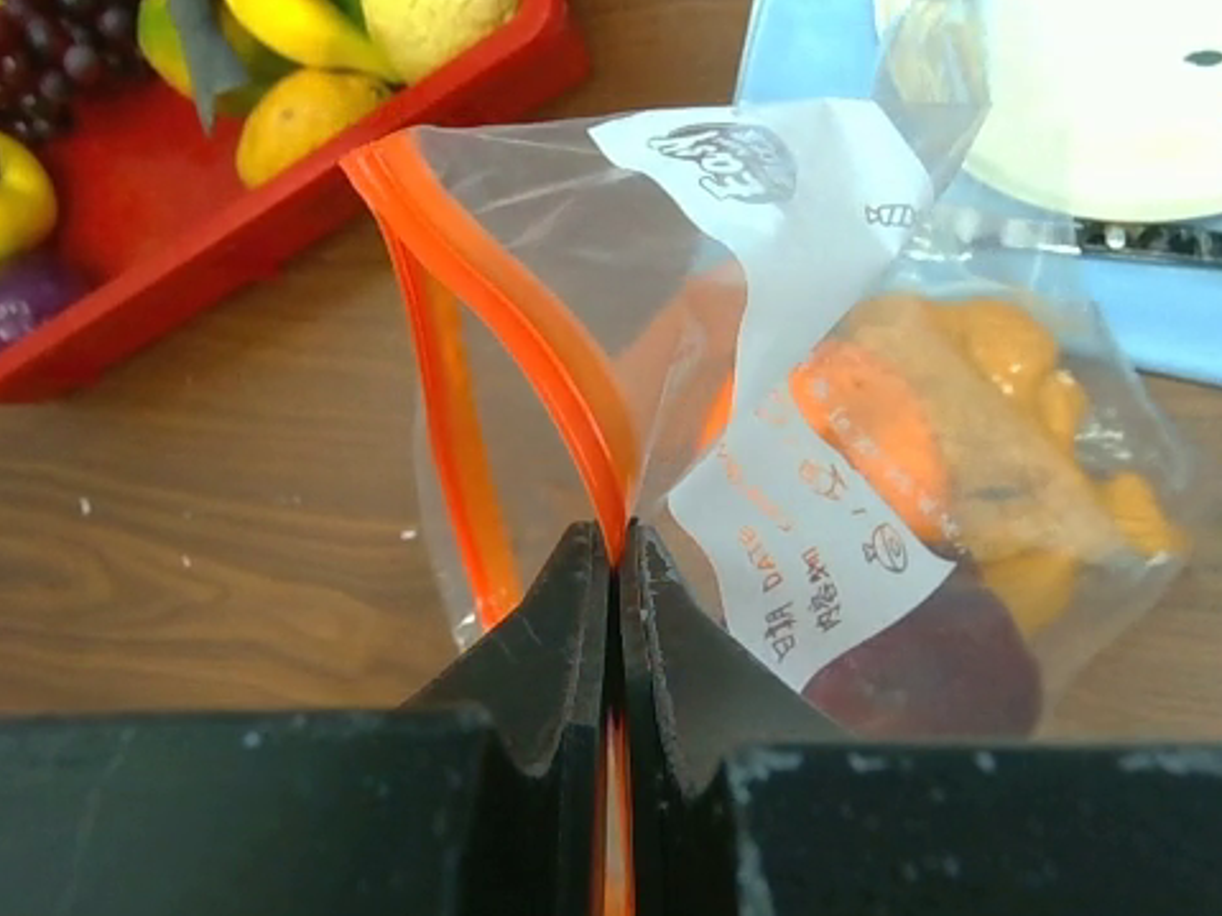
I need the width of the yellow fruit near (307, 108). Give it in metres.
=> 0.036 metres
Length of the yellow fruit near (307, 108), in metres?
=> 0.071 metres
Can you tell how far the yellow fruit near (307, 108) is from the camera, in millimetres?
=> 462 millimetres
